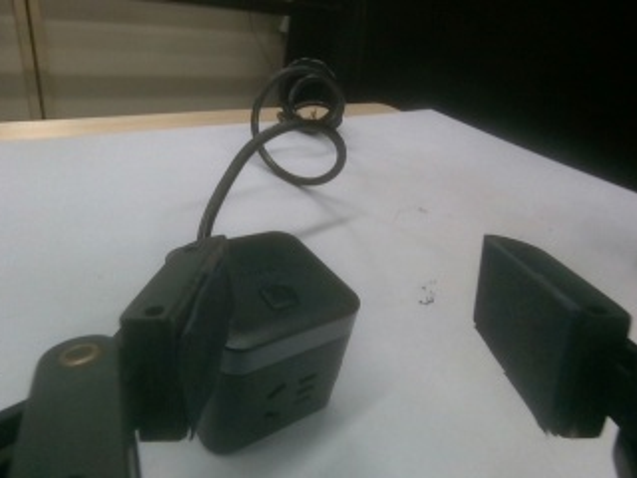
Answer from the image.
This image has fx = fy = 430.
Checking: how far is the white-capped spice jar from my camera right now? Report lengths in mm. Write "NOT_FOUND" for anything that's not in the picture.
NOT_FOUND

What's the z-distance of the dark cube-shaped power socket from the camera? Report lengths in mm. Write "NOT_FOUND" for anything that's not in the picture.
139 millimetres.

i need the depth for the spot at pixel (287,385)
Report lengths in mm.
154 millimetres.

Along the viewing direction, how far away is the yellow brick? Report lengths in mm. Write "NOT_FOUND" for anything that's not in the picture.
NOT_FOUND

